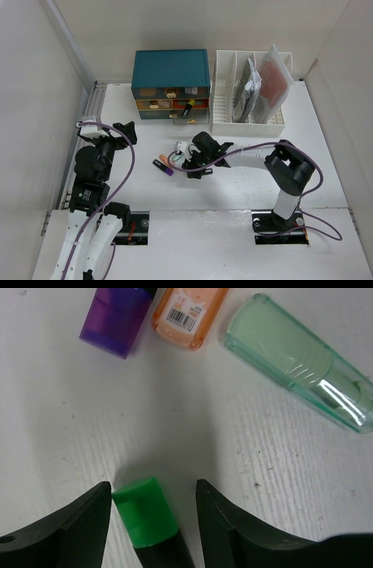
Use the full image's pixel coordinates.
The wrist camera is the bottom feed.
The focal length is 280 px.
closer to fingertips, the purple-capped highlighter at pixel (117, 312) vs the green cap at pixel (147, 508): The green cap.
